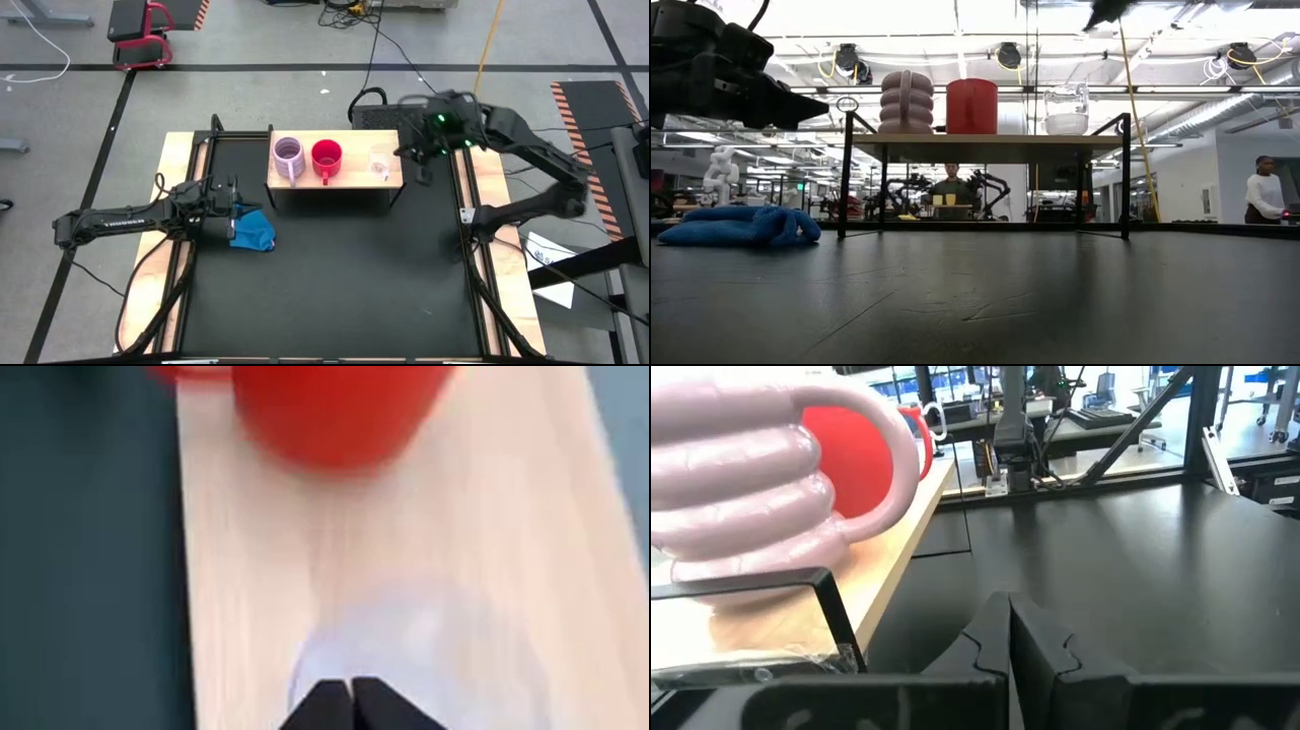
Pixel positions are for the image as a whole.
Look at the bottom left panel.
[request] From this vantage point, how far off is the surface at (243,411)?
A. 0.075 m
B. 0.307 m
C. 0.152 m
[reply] B
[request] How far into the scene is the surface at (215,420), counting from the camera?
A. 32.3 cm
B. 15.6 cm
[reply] A
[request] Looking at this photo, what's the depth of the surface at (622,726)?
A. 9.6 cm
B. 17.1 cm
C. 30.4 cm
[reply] C
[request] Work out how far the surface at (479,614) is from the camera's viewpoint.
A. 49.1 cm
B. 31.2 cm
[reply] B
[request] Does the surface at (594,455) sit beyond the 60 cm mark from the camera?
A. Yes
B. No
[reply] B
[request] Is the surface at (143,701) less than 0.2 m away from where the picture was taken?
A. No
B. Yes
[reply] A
